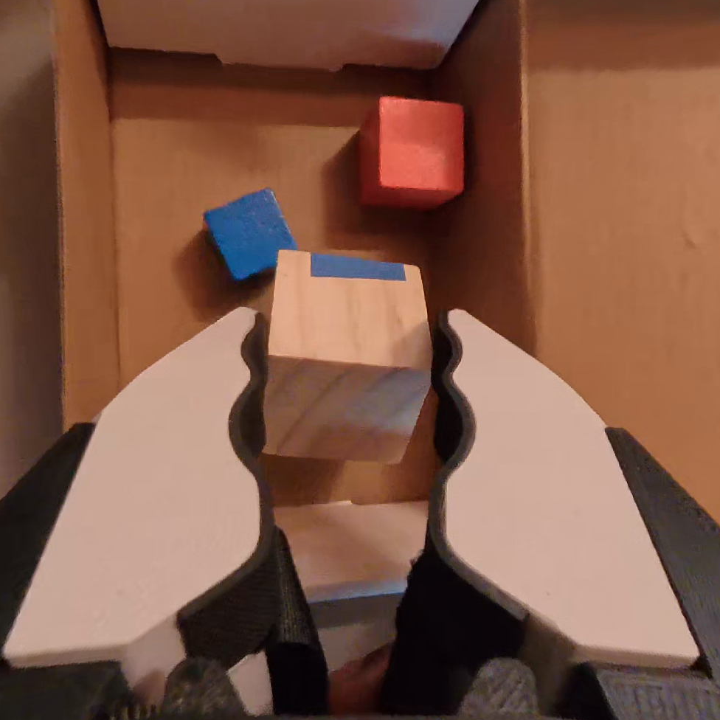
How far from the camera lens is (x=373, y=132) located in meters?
0.17

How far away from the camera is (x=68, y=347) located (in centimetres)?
12.5

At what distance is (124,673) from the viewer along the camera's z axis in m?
0.06

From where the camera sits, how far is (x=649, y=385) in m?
0.14

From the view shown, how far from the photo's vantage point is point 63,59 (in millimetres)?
127

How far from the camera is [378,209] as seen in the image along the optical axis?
192mm

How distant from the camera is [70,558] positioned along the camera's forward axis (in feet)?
0.23

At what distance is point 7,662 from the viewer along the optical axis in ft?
0.20

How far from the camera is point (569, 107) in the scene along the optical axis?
148 millimetres
